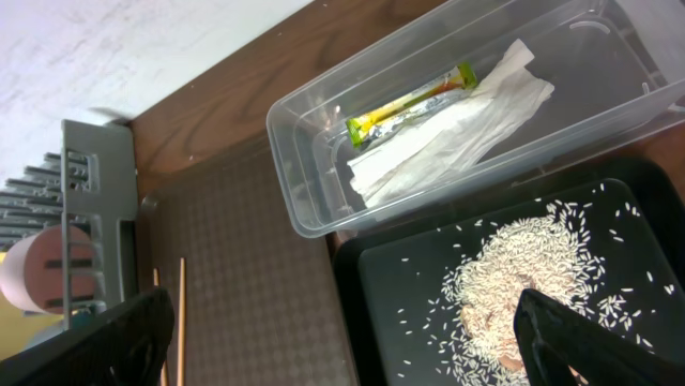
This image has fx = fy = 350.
fingertip-to-white napkin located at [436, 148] distance: 27.5 centimetres
the brown tray located at [264, 327] from fingertips, gripper axes: 8.8 centimetres left, 23.7 centimetres down, 22.6 centimetres forward
fingertip-to-black tray located at [369, 253] lateral offset: 3.0 centimetres right
measured depth of the black tray located at [369, 253]: 36.6 centimetres
